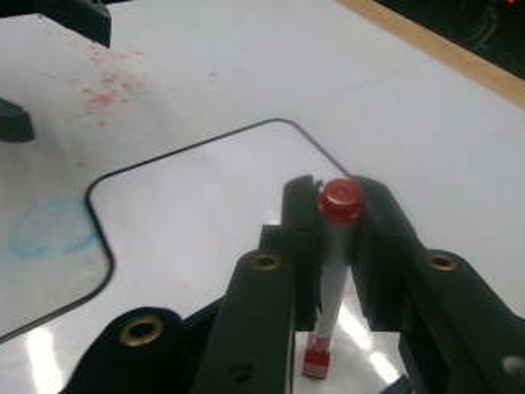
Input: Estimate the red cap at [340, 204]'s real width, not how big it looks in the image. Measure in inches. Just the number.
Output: 0.4
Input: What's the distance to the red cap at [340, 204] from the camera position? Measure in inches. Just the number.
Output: 3.4
